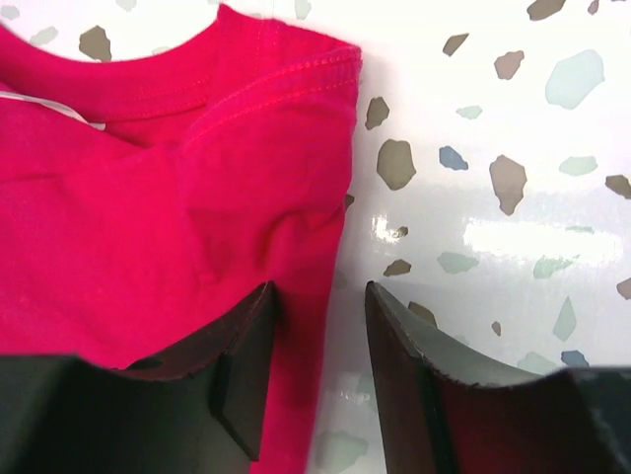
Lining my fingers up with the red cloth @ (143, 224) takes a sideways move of 7.4 centimeters to the left.
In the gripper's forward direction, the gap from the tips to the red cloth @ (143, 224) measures 2.7 centimeters.
